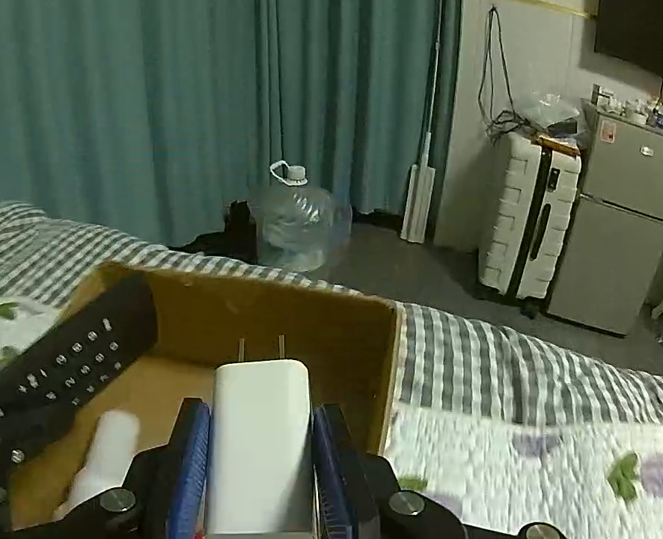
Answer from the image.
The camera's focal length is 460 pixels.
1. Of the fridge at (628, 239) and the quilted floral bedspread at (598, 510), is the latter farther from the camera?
no
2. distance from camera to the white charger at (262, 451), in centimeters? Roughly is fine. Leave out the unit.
11
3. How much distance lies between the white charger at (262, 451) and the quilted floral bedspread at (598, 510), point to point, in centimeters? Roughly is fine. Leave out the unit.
30
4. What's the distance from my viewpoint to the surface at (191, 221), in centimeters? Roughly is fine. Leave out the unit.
185
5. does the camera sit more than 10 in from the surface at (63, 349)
no
